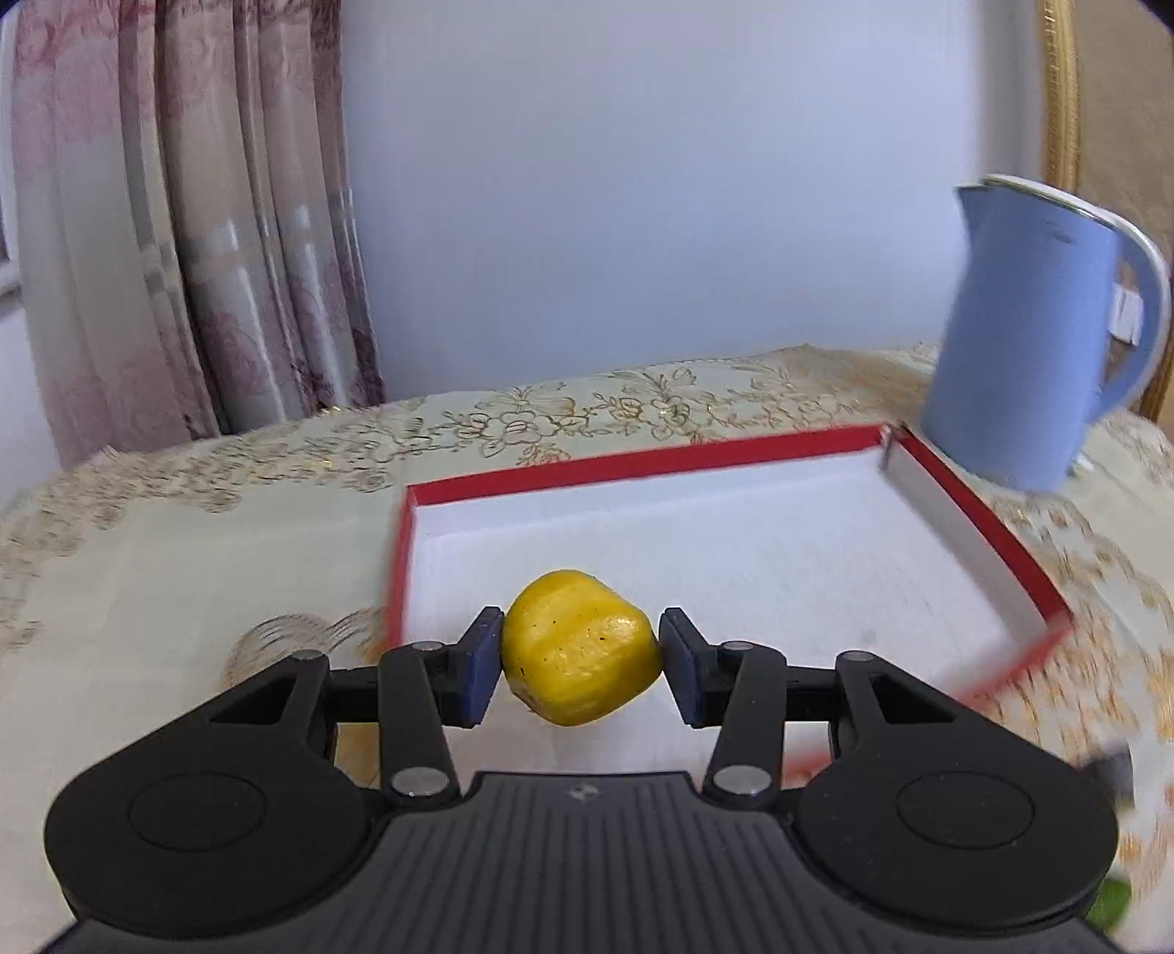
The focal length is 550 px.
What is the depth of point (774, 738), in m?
0.068
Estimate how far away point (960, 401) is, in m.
0.349
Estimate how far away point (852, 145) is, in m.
0.710
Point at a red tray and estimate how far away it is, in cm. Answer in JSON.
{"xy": [975, 514], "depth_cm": 26.2}
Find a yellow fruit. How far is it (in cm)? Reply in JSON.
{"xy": [579, 650], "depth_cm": 12.9}
